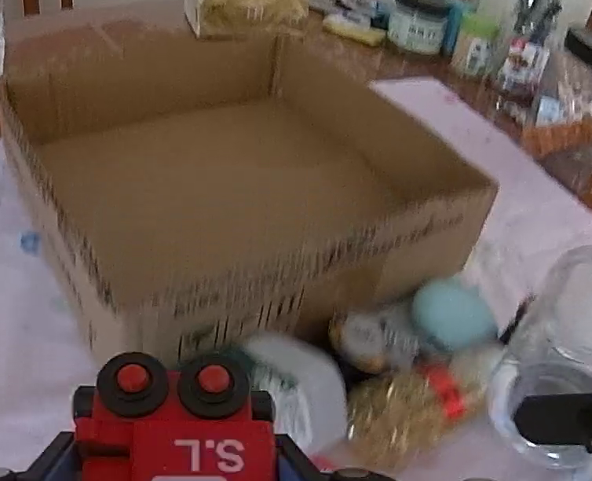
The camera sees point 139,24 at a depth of 64.6 cm.
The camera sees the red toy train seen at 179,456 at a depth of 12.5 cm.
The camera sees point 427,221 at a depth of 31.6 cm.
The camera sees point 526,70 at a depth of 65.5 cm.
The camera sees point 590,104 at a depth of 50.1 cm.
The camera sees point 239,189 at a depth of 40.1 cm.
